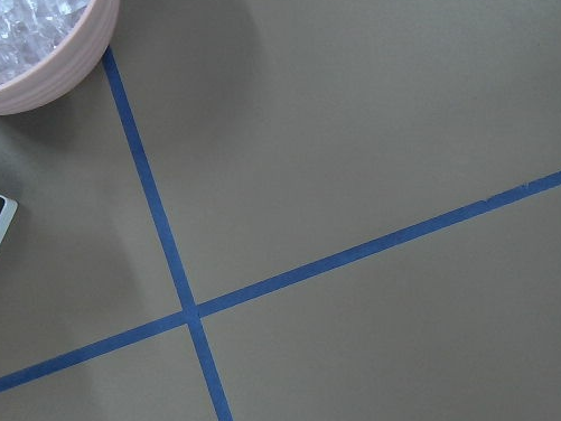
### distance camera the spot at pixel (34, 334)
Roughly is fine.
Its depth is about 39 centimetres.

### Could you estimate how far the spot at pixel (157, 97) is from the camera? Roughly is fine.
I'd say 42 centimetres.

### What distance is the spot at pixel (432, 9) from the camera at? Roughly is fine.
It's 41 centimetres away.

### Depth estimate for the spot at pixel (136, 320), please. Roughly is fine.
Close to 39 centimetres.

### i need the depth for the spot at pixel (365, 287)
Roughly is fine.
Close to 38 centimetres.

### So how far away from us is the spot at pixel (195, 81) in this picture? Roughly is fine.
42 centimetres.

### Tell me the distance between the camera and the spot at pixel (333, 109). Roughly is fine.
40 centimetres from the camera.

